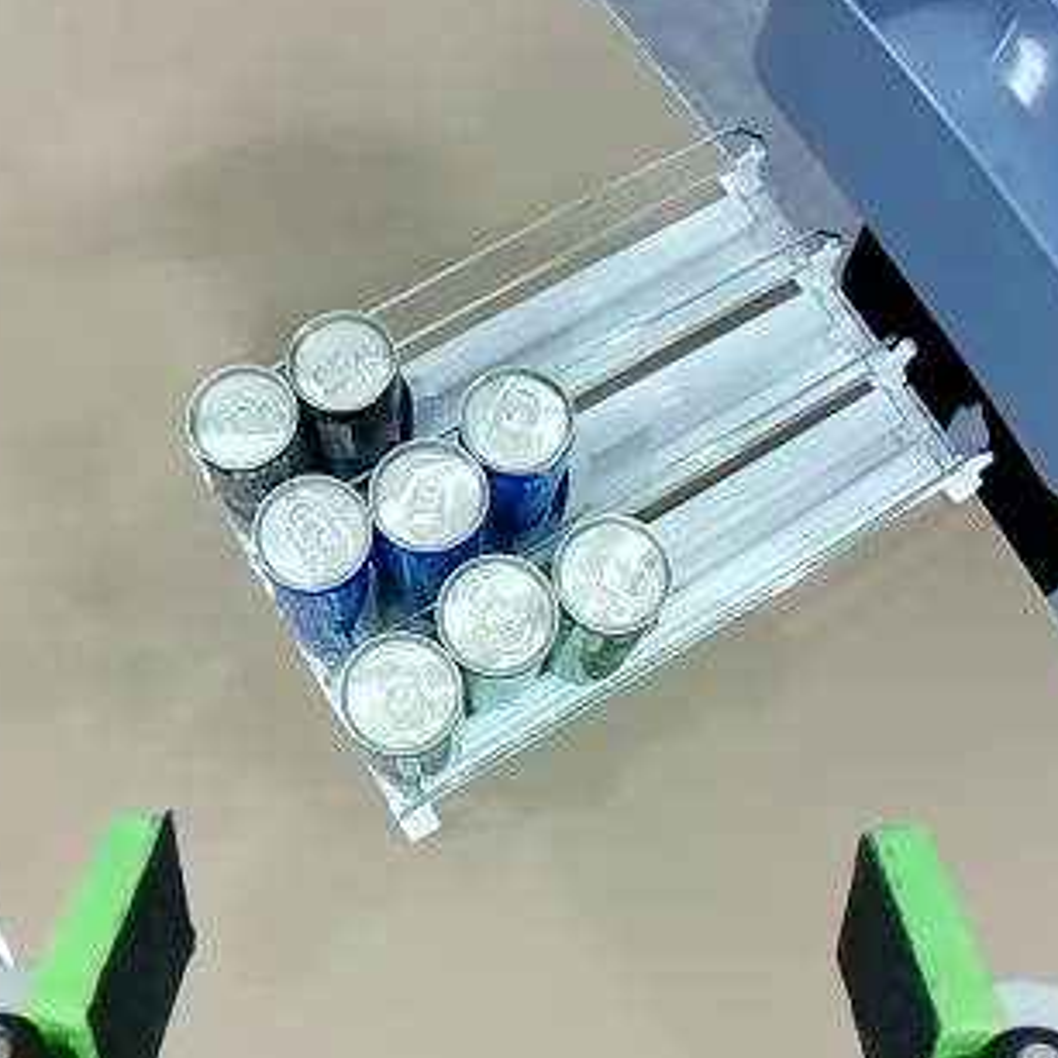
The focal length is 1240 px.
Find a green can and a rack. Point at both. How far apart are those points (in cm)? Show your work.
Green can: at (615, 570), depth ≈ 52.4 cm
Rack: at (753, 422), depth ≈ 69.3 cm
Offset in the image plane ≈ 12.1 cm
Depth offset = 69.3 - 52.4 = 16.9 cm
Distance = √(offset in the image plane² + depth offset²) = √(12.1² + 16.9²) = 20.8 cm
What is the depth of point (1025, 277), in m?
0.42
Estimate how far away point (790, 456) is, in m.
0.69
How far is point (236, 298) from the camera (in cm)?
71.6
